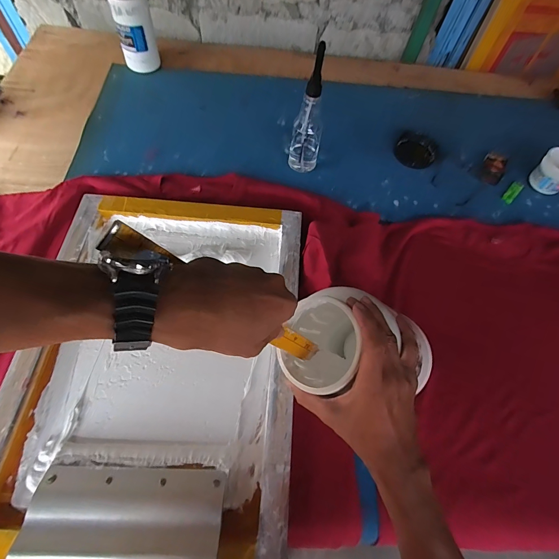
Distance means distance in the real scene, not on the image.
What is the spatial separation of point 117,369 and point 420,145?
881 millimetres

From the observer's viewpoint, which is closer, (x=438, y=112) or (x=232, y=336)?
(x=232, y=336)

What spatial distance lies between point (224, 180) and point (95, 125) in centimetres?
39.4

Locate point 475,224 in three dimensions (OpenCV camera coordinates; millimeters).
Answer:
(446, -125, 731)

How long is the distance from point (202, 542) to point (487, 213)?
2.792 ft

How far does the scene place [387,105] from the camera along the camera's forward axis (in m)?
0.93

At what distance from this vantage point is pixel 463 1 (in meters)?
1.03

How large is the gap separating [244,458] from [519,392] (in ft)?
1.64

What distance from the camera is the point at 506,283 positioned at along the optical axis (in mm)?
660

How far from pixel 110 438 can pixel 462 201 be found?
0.87m

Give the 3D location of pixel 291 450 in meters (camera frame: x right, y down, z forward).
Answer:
(0.018, 0.265, 0.496)

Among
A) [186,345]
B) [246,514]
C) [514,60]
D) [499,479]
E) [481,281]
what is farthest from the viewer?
[514,60]

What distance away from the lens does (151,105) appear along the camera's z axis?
85.7 cm

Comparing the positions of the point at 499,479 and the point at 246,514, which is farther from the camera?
the point at 499,479

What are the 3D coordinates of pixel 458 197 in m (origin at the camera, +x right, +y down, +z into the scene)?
(0.433, -0.199, 0.778)

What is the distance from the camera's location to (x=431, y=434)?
540mm

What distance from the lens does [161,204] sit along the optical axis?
68.0 centimetres

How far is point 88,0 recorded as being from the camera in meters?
1.04

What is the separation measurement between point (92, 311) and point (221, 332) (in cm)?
8.5

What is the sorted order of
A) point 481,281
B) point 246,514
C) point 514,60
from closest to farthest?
point 246,514 < point 481,281 < point 514,60

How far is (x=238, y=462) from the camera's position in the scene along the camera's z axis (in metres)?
0.50

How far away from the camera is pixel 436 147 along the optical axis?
0.85 meters

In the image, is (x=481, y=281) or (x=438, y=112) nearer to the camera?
(x=481, y=281)
